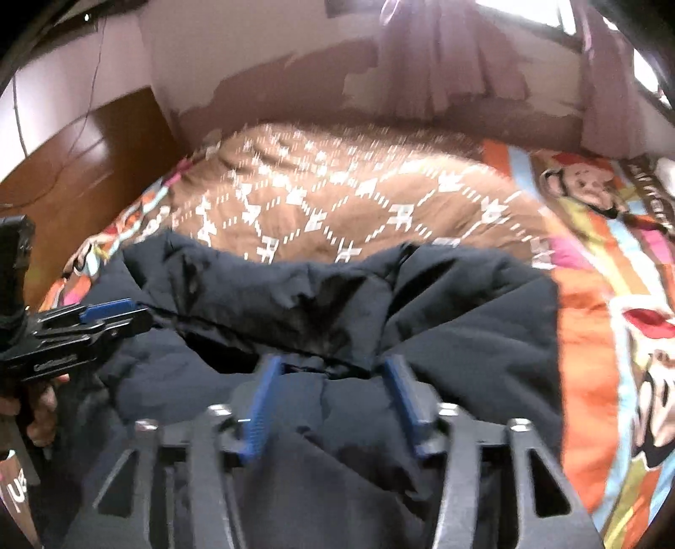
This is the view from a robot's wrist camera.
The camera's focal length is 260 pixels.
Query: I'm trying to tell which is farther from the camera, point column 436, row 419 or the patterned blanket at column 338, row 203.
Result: patterned blanket at column 338, row 203
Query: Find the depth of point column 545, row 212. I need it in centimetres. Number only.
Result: 21.1
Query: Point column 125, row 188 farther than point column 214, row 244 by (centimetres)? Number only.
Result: 40.9
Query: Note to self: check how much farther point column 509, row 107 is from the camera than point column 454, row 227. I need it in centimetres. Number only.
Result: 26.5
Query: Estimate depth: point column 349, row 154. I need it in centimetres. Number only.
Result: 52.8
